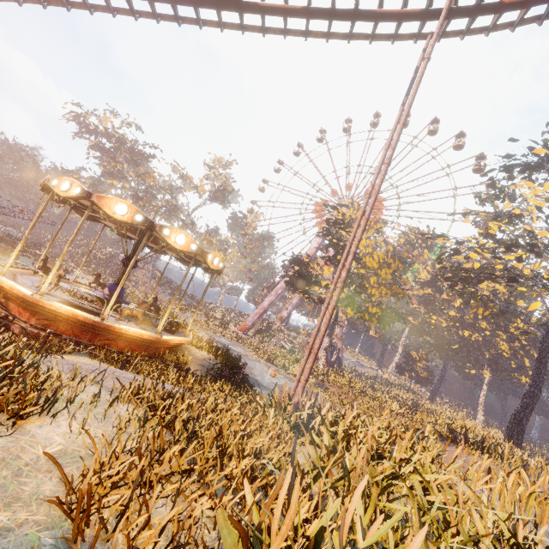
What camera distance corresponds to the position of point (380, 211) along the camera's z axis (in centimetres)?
4791

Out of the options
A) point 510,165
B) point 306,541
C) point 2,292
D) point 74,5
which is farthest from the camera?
point 510,165

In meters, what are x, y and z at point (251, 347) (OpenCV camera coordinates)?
(-2.79, 8.99, 33.66)

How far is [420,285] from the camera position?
59.9 m

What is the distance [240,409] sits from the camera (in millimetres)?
6570

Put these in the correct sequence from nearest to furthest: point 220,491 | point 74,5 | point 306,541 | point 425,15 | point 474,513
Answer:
point 306,541, point 220,491, point 474,513, point 425,15, point 74,5

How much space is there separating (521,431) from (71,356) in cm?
3189

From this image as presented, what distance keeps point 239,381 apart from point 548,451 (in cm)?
6814

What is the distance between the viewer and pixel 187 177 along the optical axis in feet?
178

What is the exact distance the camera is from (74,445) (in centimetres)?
311

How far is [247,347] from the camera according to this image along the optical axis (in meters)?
32.6

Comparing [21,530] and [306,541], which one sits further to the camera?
[306,541]

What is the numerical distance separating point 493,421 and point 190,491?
87.9m

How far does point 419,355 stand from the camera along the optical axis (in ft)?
167

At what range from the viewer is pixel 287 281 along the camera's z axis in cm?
2878

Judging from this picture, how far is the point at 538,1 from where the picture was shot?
9758 mm

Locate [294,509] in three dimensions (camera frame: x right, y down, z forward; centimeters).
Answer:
(15, 169, 198)

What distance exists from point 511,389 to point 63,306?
86755 millimetres

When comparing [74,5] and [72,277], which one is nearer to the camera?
[74,5]

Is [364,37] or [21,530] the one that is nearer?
[21,530]

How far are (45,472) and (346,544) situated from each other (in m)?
3.38

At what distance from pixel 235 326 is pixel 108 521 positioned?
156 ft

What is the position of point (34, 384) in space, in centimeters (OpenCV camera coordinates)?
(-325, 149, 372)
